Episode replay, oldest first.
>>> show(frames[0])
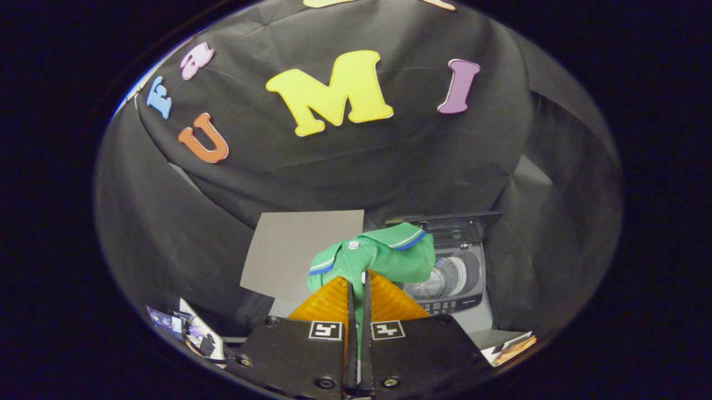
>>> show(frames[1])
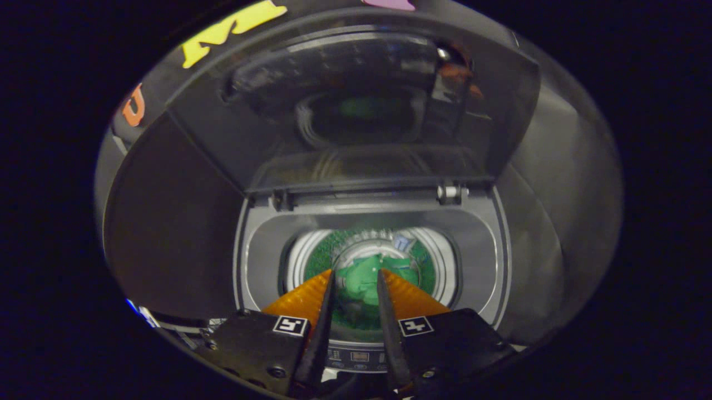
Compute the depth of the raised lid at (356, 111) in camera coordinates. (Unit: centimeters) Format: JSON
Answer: {"estimate_cm": 12.9}
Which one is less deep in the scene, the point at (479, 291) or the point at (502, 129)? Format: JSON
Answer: {"estimate": "point at (502, 129)"}
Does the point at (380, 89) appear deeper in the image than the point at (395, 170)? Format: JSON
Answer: {"estimate": false}
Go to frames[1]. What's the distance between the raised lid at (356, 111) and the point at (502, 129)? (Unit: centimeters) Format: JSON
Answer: {"estimate_cm": 15.1}
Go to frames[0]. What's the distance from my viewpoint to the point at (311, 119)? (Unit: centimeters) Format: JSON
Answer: {"estimate_cm": 53.7}
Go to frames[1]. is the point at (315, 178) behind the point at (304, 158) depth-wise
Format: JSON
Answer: {"estimate": true}
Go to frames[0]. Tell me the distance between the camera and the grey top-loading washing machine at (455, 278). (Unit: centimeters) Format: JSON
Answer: {"estimate_cm": 58.5}
